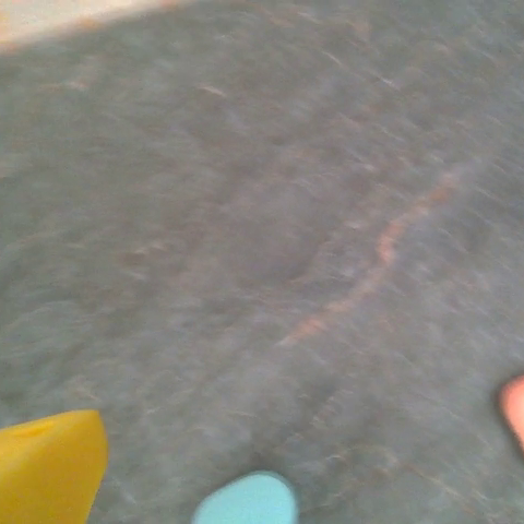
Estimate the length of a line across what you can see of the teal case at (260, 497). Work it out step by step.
Physical size ≈ 5.1 cm
Endpoints: (205, 497), (295, 497)
Apparent size = 295 - 205 = 90 px
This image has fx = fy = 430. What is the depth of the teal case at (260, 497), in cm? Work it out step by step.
Distance = focal length * physical size / apparent size = 430 * 5.1 / 90 = 24.4 cm
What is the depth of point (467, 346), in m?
0.29
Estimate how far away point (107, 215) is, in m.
0.32
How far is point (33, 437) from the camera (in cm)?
7.5
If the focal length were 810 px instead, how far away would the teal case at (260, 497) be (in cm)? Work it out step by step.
Distance = focal length * physical size / apparent size = 810 * 5.1 / 90 = 45.9 cm
